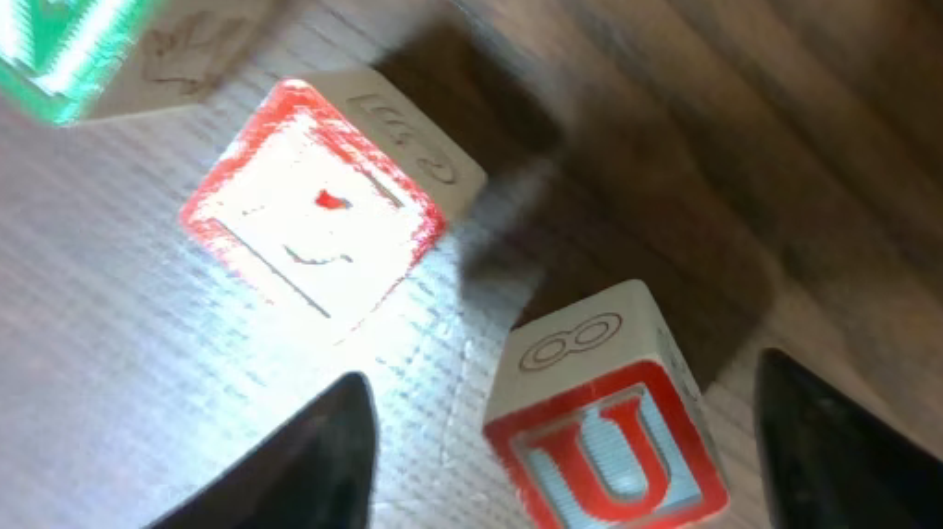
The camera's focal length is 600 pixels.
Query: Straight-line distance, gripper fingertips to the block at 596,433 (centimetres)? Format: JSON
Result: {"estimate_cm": 1.0}
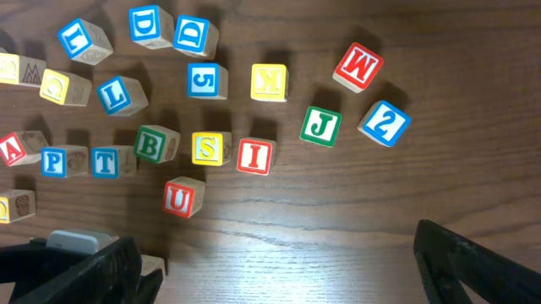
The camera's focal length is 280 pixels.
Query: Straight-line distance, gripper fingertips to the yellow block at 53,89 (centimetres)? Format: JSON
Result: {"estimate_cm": 30.1}
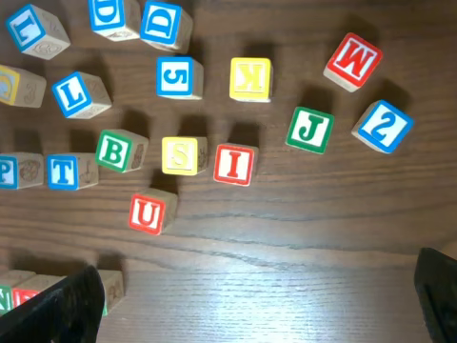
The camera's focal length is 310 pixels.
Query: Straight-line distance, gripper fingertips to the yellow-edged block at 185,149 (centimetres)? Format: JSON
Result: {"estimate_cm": 17.2}
